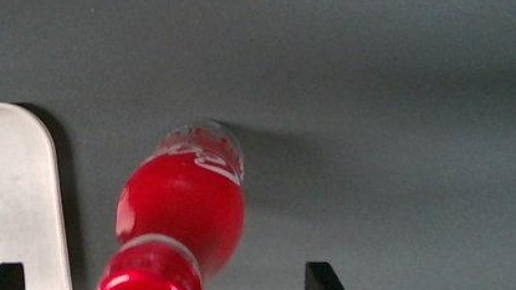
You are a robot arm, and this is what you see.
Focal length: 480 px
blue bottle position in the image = blue bottle not visible
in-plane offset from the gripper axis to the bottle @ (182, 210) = right by 0.7 cm and up by 2.0 cm
